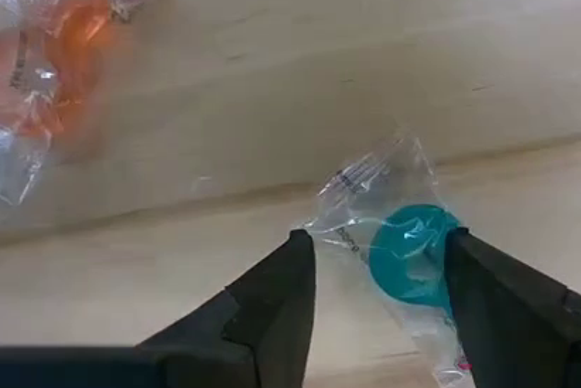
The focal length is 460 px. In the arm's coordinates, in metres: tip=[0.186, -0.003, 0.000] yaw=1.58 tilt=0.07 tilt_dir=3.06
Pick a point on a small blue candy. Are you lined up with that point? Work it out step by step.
Small blue candy: at (410, 258)
Going straight down, the gripper lands at: (382, 248)
Error right in the picture ≈ 0.007 m
Error up in the picture ≈ -0.002 m
Picture right, in the arm's axes = (cos(yaw), sin(yaw)) = (cos(1.58), sin(1.58)) = (-0.009, 1.000)
Picture up, in the arm's axes = (-sin(yaw), cos(yaw)) = (-1.000, -0.009)
Move = error right * picture right + error up * picture up = 0.007 * (-0.009, 1.000) + (-0.002) * (-1.000, -0.009) = (0.002, 0.007) m
Goal = tip + move = (0.186, -0.003) + (0.002, 0.007) = (0.188, 0.004) m
Distance to move = sqrt(0.002^2 + 0.007^2) = 0.007 m
Lined up (within 0.02 m)? 0.007 < 0.02, so yes
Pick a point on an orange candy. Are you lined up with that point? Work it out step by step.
Orange candy: at (26, 67)
Going straight down, the gripper lands at: (382, 248)
Error right in the picture ≈ -0.087 m
Error up in the picture ≈ 0.043 m
Picture right, in the arm's axes = (cos(yaw), sin(yaw)) = (cos(1.58), sin(1.58)) = (-0.009, 1.000)
Picture up, in the arm's axes = (-sin(yaw), cos(yaw)) = (-1.000, -0.009)
Move = error right * picture right + error up * picture up = -0.087 * (-0.009, 1.000) + 0.043 * (-1.000, -0.009) = (-0.042, -0.087) m
Goal = tip + move = (0.186, -0.003) + (-0.042, -0.087) = (0.144, -0.090) m
Distance to move = sqrt((-0.042)^2 + (-0.087)^2) = 0.097 m
Lined up (within 0.02 m)? 0.097 >= 0.02, so no
